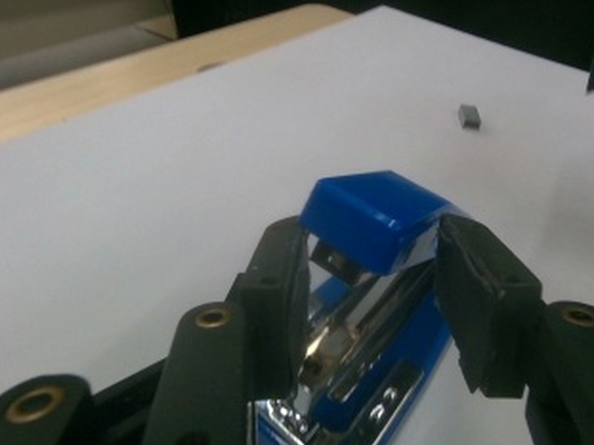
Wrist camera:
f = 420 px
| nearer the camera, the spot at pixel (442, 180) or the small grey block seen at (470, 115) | The spot at pixel (442, 180). |
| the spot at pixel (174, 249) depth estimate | 200mm. |
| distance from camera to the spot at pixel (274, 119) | 291mm. |
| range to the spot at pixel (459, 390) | 154mm. |
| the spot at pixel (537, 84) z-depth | 365mm. |
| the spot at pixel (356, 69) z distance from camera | 362mm. |
